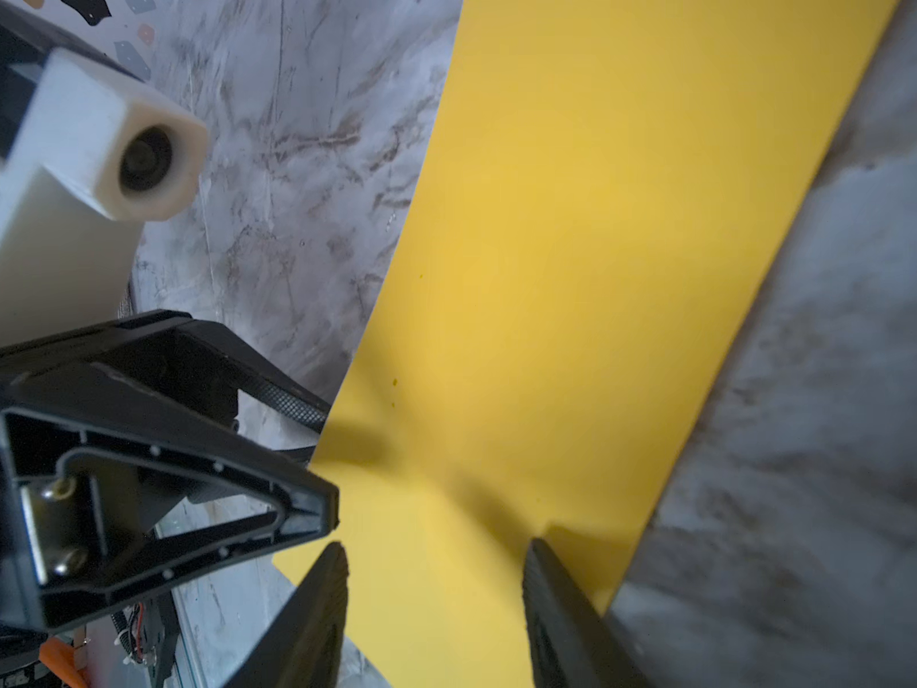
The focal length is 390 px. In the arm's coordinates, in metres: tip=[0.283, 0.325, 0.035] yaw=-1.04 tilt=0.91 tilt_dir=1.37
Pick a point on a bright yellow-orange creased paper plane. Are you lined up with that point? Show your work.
Bright yellow-orange creased paper plane: pixel (634, 130)
Where the gripper would land if it went straight down: (475, 540)
Offset right in the image ≈ 0.046 m
Offset up in the image ≈ 0.089 m
Image right, in the arm's axes = (cos(yaw), sin(yaw)) = (cos(-1.04), sin(-1.04)) = (0.506, -0.862)
Image up, in the arm's axes = (-sin(yaw), cos(yaw)) = (0.862, 0.506)
Move = offset right * image right + offset up * image up = 0.046 * (0.506, -0.862) + 0.089 * (0.862, 0.506) = (0.100, 0.005) m
Goal = tip + move = (0.283, 0.325) + (0.100, 0.005) = (0.383, 0.330) m
Distance to move = sqrt(0.100^2 + 0.005^2) = 0.100 m
Lined up (within 0.02 m)? 0.100 >= 0.02, so no
